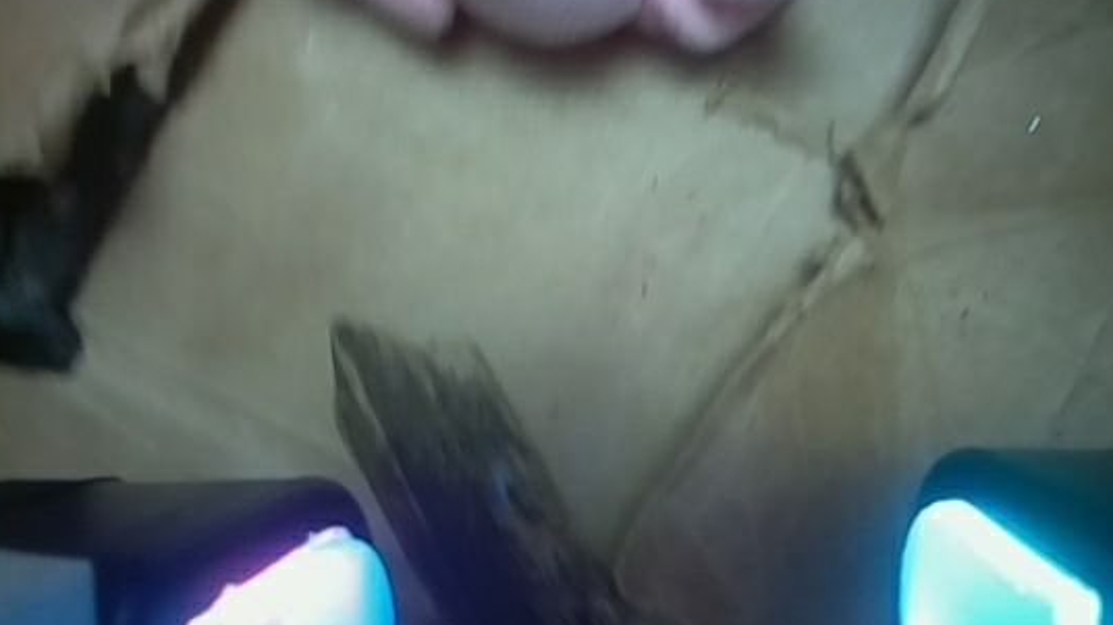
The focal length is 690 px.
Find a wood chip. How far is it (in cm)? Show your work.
Position in the image: (472, 524)
Endpoints: (406, 551), (548, 469)
Apparent size = √((548 − 406)² + (551 − 469)²) = 164 px
True size ≈ 2.7 cm
Depth = focal length × true size / apparent size = 690 × 2.7 / 164 = 11.4 cm
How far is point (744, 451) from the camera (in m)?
0.110
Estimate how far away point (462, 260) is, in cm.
11.3
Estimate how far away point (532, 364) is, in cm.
11.5
